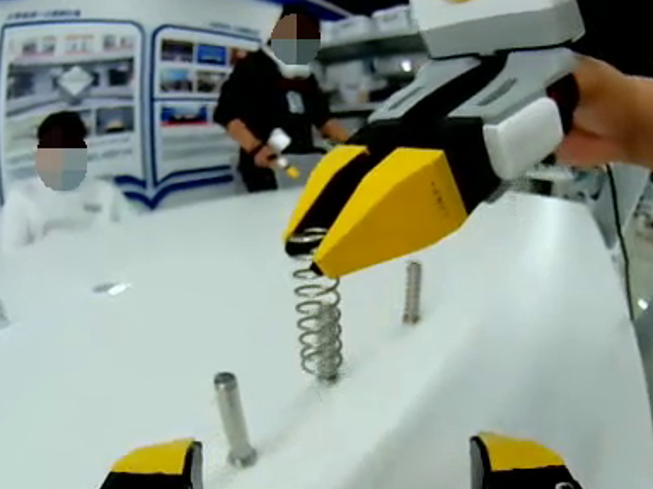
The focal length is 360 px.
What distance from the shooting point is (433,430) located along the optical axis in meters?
0.196

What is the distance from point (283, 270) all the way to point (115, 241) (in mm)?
465

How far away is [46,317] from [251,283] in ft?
0.894

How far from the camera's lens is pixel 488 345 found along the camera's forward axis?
28.9 cm

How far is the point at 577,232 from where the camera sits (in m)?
0.707

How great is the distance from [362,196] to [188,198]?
255.0cm

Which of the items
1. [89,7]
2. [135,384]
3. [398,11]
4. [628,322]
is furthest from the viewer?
[398,11]

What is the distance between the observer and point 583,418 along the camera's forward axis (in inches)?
7.11

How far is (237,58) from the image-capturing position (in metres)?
2.515

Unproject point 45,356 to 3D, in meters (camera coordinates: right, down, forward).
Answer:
(-0.273, 0.102, 0.258)

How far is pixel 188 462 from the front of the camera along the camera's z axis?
0.270ft

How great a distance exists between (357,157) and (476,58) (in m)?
0.087

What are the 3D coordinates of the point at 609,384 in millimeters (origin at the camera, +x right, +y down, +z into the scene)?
(228, 107, 208)

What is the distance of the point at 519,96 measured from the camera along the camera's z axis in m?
0.103

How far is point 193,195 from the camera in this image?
8.080ft

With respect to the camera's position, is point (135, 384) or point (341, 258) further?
point (135, 384)

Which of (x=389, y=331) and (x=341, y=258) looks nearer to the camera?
(x=341, y=258)

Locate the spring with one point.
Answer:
(319, 321)

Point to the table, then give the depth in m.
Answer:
(34, 419), 0.177 m
